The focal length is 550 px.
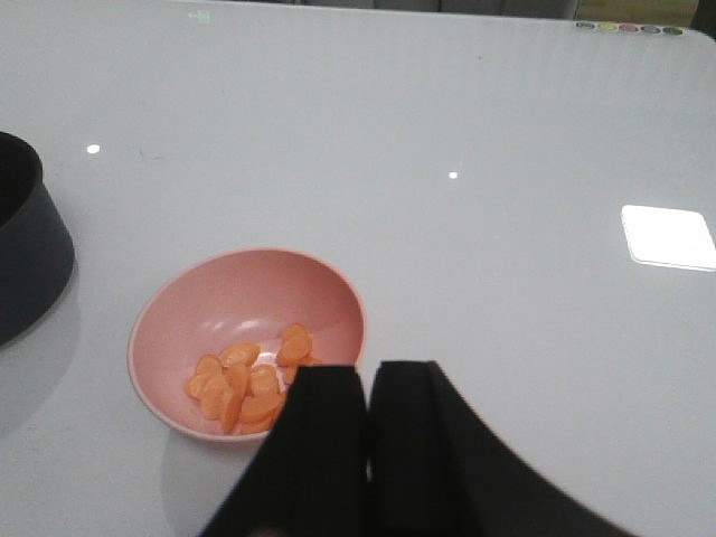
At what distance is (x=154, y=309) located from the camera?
13.34 inches

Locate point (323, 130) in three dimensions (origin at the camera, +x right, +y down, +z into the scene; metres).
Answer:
(-0.032, -0.131, 0.575)

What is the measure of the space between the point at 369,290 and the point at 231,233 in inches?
5.21

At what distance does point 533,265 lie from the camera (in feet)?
1.43

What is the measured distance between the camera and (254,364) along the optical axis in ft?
1.20

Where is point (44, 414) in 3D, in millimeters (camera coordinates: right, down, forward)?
(-193, 99, 345)

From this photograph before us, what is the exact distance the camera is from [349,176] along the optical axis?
1.701 ft

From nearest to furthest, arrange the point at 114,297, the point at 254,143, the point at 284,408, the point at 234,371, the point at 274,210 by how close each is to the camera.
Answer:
the point at 284,408 < the point at 234,371 < the point at 114,297 < the point at 274,210 < the point at 254,143

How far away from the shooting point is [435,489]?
0.08 meters

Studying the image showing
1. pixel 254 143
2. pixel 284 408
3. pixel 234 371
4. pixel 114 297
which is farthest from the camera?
pixel 254 143

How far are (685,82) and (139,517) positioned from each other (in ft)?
2.27

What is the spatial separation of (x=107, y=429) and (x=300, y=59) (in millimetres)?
500

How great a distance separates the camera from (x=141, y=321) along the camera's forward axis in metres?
0.33

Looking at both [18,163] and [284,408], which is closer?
[284,408]

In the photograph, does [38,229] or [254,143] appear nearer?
[38,229]

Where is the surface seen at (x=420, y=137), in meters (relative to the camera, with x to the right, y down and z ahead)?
(0.067, -0.121, 0.563)

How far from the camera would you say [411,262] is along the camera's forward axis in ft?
1.43

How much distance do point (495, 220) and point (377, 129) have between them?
0.17 m

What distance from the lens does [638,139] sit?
21.97 inches

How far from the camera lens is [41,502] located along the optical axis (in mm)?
307

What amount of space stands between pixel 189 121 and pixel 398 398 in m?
0.55

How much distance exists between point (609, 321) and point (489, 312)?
84 millimetres
